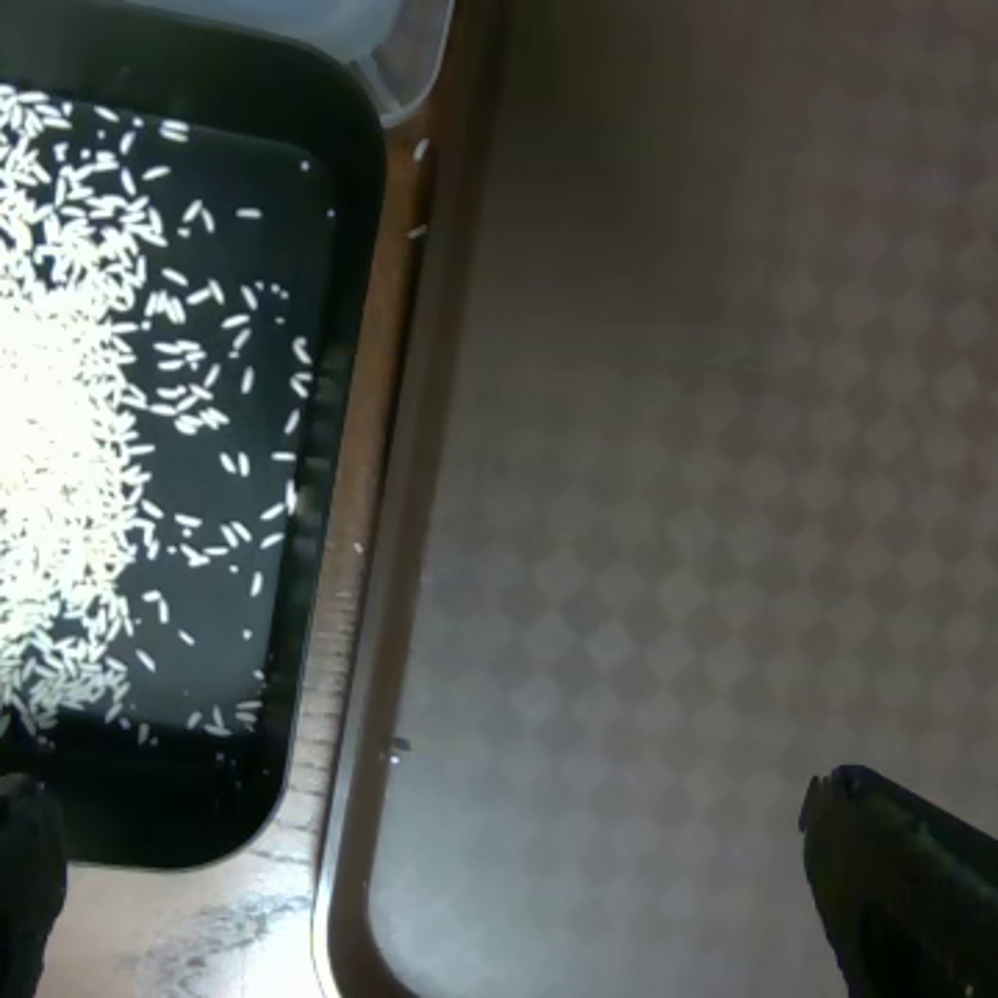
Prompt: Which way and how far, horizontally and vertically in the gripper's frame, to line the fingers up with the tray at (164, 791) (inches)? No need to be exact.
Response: 3 inches left, 4 inches down

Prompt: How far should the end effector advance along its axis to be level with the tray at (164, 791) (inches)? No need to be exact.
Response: Around 4 inches

